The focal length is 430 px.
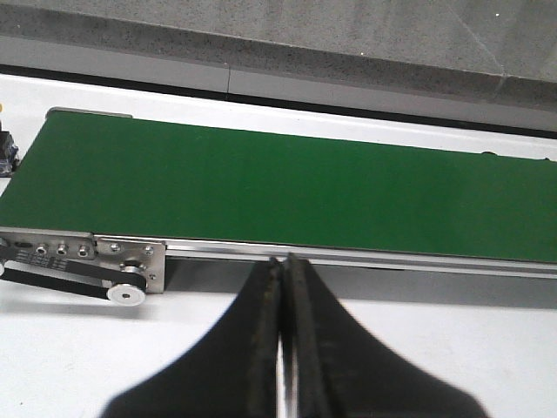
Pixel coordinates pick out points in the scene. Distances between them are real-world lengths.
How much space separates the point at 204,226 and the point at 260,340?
271mm

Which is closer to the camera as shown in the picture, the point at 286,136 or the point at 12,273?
the point at 12,273

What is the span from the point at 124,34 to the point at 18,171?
24.9 centimetres

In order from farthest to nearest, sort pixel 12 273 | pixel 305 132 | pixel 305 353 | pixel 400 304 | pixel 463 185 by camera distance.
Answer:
pixel 305 132 > pixel 463 185 > pixel 400 304 > pixel 12 273 > pixel 305 353

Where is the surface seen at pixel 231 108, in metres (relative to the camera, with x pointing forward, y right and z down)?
(0.592, -0.066, -0.113)

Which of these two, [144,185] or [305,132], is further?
[305,132]

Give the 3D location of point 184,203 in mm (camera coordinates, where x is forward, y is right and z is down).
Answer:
(357, -80, 11)

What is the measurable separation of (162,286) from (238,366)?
314 millimetres

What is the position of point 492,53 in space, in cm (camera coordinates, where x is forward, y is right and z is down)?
(63.9, 31.6, -20.2)

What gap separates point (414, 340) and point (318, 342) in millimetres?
341

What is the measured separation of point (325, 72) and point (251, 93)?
0.108 metres

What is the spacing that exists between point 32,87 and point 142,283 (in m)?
0.363

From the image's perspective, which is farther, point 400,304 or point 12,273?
point 400,304

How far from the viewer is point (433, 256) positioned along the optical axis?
36.2 cm

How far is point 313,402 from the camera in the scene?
67 mm

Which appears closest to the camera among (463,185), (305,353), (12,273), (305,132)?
(305,353)

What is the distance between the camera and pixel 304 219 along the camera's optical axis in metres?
0.365

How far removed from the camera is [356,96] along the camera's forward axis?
613 millimetres

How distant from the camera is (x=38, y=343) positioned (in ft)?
1.060

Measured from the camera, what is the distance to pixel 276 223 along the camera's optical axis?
357mm

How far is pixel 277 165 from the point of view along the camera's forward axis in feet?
1.353

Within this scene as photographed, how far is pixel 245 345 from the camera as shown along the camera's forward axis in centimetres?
7.5

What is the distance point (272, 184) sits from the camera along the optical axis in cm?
39.1
